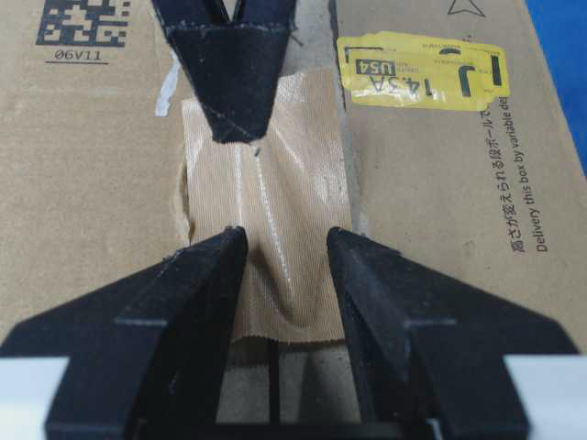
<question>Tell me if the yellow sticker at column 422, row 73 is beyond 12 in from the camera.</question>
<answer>no</answer>
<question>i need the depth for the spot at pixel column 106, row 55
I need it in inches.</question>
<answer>It's roughly 7.9 in from the lens.</answer>
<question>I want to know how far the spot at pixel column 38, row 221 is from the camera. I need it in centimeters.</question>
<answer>Somewhere near 17.7 cm.</answer>
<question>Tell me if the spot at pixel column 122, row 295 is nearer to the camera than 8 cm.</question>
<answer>no</answer>
